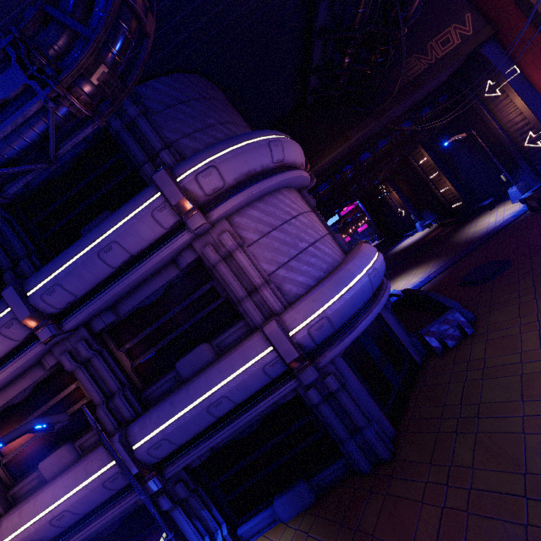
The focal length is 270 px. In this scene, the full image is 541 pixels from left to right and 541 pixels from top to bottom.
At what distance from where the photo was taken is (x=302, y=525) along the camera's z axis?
6.97 m

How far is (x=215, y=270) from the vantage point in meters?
7.57

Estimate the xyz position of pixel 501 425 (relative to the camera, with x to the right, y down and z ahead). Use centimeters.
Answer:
(505, 339, 591)

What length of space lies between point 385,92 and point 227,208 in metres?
13.8

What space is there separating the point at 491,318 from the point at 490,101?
50.1 ft

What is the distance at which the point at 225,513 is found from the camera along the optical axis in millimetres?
7719

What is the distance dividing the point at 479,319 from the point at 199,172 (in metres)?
10.6

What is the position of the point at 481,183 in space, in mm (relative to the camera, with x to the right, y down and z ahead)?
(16995, -7050, 21797)

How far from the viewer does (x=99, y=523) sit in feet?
23.1

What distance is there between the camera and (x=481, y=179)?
21578mm

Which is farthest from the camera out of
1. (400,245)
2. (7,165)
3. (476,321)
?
(400,245)

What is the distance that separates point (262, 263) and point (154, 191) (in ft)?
10.8

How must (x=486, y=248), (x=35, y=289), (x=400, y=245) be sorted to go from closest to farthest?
1. (x=35, y=289)
2. (x=486, y=248)
3. (x=400, y=245)

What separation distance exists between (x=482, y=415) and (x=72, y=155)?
13.0 meters

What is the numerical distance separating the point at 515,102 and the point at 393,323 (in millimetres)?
15815

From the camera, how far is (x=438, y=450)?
635cm

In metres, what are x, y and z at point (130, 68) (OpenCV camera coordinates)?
(-3.93, -5.68, 7.59)

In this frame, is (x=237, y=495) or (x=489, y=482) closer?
(x=489, y=482)

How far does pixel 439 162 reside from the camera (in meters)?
23.6

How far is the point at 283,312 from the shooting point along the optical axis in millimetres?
6957

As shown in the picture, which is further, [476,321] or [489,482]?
[476,321]

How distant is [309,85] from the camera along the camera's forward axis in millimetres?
13570
